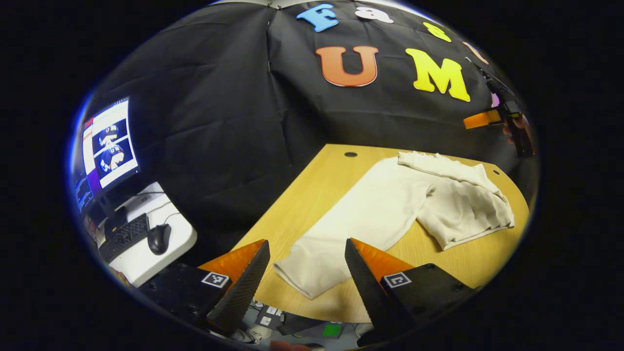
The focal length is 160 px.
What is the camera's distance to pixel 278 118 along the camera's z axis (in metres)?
0.707

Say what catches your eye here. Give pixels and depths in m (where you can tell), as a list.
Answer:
- folded sleeve [446, 168]
- wooden counter [312, 194]: 0.351 m

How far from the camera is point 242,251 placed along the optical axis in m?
0.105

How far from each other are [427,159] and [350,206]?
1.215 ft

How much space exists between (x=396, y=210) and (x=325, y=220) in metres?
0.137

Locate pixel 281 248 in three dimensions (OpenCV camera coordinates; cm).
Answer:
(-4.7, 12.4, 21.4)

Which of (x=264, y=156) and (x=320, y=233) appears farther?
(x=264, y=156)

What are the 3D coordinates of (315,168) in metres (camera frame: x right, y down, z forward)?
(0.012, -0.032, 0.483)

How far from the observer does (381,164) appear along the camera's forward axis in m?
0.425

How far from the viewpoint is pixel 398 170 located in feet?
1.292

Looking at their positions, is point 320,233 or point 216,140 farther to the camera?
point 216,140

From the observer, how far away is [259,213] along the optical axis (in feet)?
2.491

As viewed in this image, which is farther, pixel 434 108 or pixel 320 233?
pixel 434 108

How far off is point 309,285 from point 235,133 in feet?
2.126

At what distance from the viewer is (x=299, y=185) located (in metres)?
0.391

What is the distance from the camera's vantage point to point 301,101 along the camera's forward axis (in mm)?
673

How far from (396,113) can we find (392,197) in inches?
19.98

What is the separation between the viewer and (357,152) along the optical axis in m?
0.611
